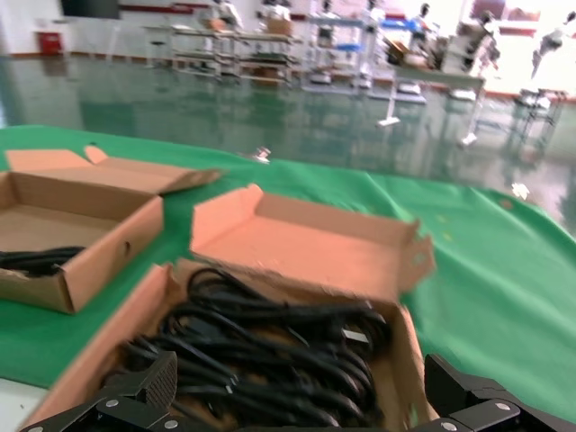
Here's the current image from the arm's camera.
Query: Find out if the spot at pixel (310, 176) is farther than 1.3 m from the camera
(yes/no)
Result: no
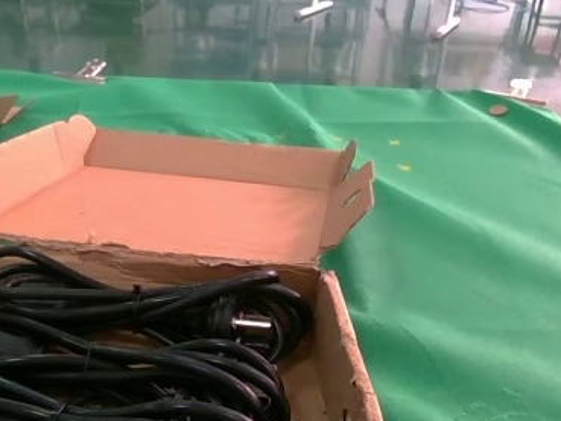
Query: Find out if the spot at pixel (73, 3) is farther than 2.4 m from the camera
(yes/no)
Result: yes
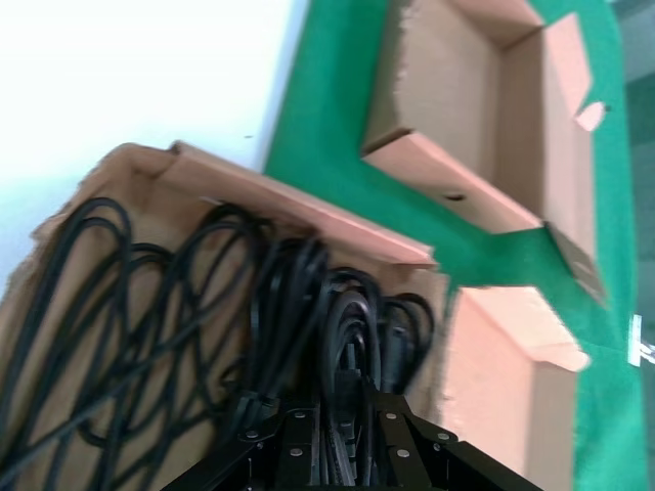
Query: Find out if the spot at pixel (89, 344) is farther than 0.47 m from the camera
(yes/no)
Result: no
